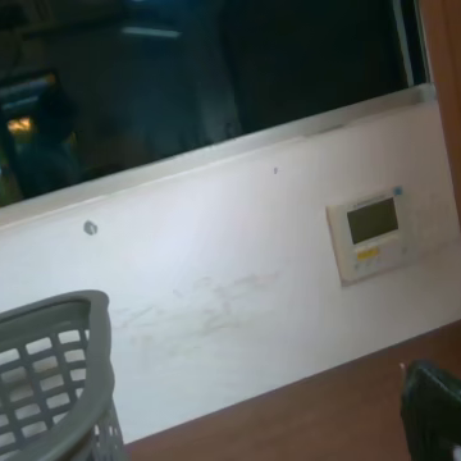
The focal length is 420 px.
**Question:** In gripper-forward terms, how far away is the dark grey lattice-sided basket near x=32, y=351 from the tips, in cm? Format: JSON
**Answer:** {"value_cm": 29.3}

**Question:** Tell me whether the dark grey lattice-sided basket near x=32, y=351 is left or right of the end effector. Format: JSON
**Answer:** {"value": "left"}

